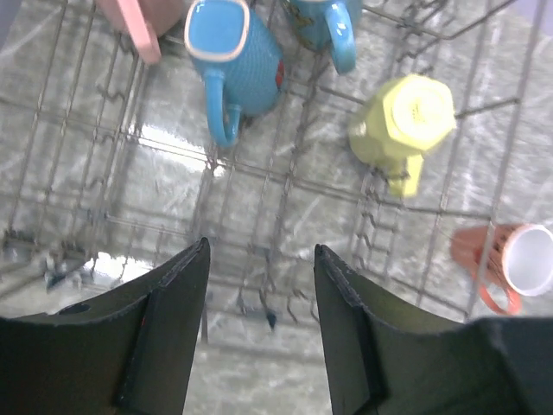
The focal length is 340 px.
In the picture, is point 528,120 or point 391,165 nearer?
point 391,165

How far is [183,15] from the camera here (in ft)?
1.242

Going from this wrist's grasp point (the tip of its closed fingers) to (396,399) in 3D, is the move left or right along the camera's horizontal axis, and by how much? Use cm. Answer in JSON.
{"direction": "right", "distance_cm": 2.7}

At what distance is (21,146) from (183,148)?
0.549ft

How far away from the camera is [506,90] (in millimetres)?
490

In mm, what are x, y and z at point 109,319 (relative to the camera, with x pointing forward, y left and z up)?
(65, 32, -21)

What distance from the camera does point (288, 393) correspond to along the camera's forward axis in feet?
1.431

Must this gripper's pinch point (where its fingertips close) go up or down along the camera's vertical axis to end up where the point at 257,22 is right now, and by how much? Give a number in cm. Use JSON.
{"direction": "up", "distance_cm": 16.7}

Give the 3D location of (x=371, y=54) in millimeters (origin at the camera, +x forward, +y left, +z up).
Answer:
(438, -126, 203)

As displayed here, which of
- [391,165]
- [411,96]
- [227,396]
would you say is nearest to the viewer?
[411,96]

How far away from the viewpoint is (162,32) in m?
0.341

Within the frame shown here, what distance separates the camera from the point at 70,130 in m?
0.364

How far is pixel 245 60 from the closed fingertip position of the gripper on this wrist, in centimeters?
18.2

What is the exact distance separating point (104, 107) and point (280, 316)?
0.321m

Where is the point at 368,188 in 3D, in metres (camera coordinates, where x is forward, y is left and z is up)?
(0.447, -0.123, 0.029)

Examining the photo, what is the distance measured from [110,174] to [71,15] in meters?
0.173

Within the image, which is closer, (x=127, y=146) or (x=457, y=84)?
(x=127, y=146)

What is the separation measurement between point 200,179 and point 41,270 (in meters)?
0.198

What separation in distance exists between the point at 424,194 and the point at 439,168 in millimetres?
44

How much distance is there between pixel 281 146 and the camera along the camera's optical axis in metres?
0.417

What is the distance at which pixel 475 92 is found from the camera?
1.570 ft

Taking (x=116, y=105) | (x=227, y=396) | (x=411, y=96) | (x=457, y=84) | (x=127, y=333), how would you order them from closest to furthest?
(x=127, y=333), (x=411, y=96), (x=116, y=105), (x=227, y=396), (x=457, y=84)

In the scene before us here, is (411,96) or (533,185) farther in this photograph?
(533,185)

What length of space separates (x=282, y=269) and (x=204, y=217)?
11.6 cm

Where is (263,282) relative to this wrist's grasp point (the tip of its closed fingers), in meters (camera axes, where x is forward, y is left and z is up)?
(0.272, 0.008, -0.073)

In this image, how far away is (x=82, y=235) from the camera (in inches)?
14.65

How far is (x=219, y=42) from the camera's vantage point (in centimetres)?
25.3
